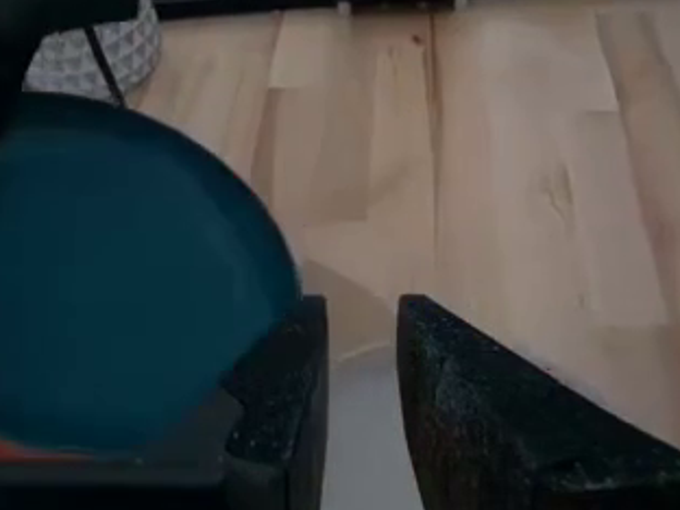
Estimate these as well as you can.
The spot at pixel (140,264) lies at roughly 34.8 cm from the camera.
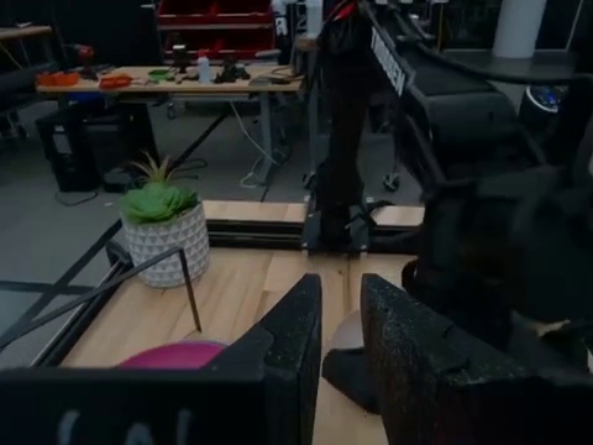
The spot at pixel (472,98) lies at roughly 28.1 cm from the camera.
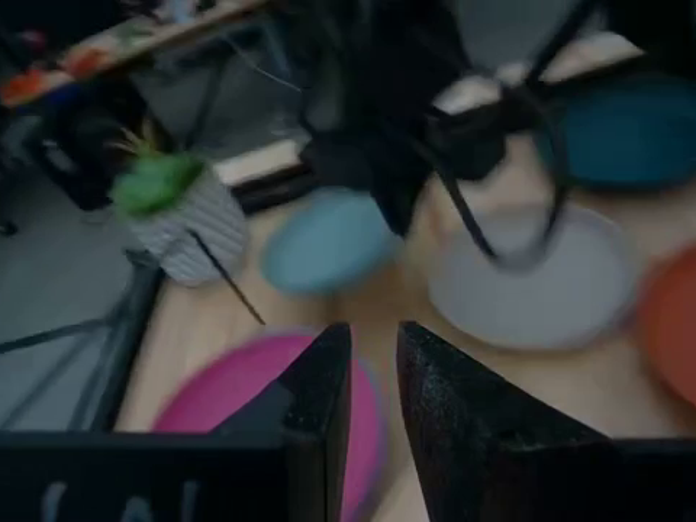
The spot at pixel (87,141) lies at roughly 274.0 cm from the camera.
